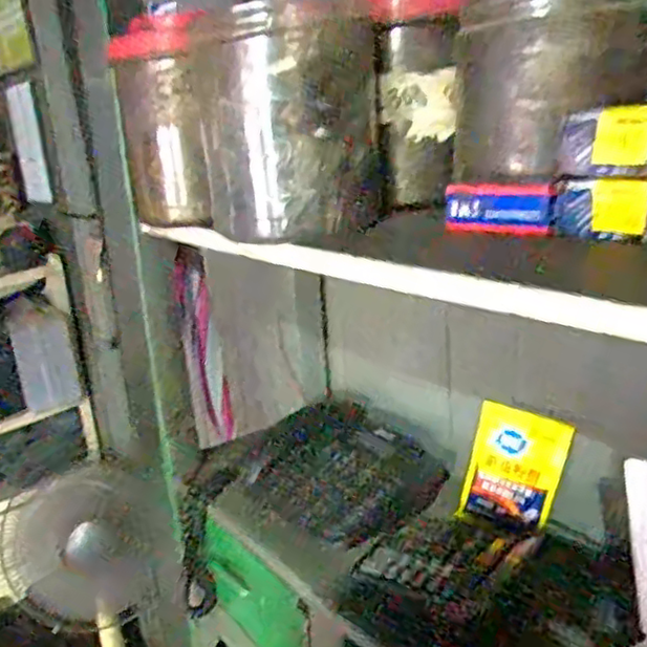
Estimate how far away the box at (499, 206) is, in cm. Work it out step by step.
Edges: (444, 208), (552, 209)
Actual size ≈ 7.4 cm
Apparent size = sqrt((552 - 444)^2 + (209 - 208)^2) = 108 px
Focal length ≈ 680 px
Depth = focal length * actual size / apparent size = 680 * 7.4 / 108 = 46.6 cm
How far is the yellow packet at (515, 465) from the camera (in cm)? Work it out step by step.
Edges: (530, 411), (502, 524)
Actual size ≈ 11.5 cm
Apparent size = sqrt((530 - 502)^2 + (524 - 411)^2) = 116 px
Depth = focal length * actual size / apparent size = 680 * 11.5 / 116 = 67.4 cm
